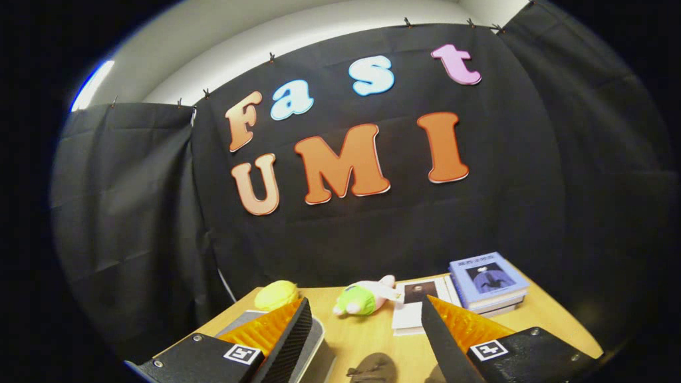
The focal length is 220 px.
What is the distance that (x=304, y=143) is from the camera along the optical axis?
0.902 metres

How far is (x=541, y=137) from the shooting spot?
1.937 feet

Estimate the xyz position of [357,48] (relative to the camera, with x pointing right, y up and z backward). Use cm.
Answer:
(5.2, 79.5, -82.9)

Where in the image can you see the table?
(552, 324)

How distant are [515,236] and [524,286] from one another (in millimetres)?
459

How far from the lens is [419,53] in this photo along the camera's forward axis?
0.744 meters

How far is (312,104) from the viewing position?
35.26 inches

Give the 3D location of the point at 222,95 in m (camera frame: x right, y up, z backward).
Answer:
(-0.760, 0.705, -1.104)

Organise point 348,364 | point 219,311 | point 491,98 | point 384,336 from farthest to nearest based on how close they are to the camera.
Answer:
1. point 219,311
2. point 491,98
3. point 384,336
4. point 348,364

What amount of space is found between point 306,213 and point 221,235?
582 millimetres

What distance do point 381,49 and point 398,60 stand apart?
0.118 metres

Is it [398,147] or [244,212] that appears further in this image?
[244,212]

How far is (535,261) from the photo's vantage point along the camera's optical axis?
608mm

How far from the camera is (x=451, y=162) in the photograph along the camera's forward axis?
2.435 ft

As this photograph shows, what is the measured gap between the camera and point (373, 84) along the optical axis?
2.650ft

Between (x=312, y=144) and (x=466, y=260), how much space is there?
75.4 cm

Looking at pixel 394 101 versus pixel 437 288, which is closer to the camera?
pixel 437 288

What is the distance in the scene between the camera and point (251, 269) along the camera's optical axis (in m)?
1.039
